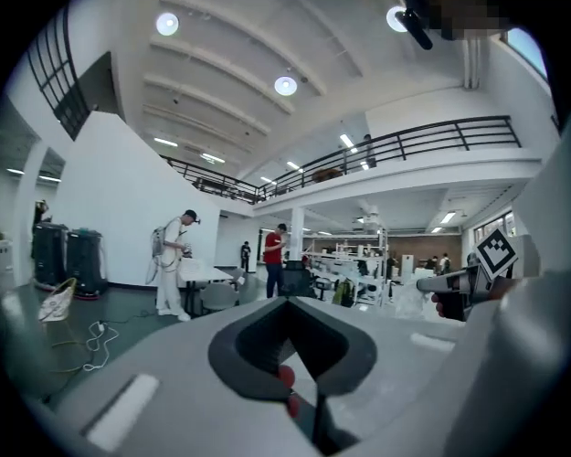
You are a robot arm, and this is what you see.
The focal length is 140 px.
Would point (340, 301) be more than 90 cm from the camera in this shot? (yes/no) yes
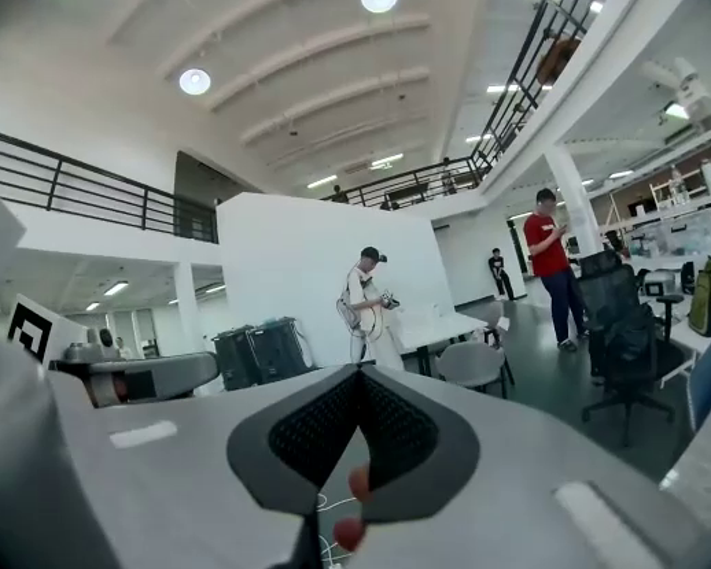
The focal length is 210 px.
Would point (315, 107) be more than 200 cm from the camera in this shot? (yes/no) yes
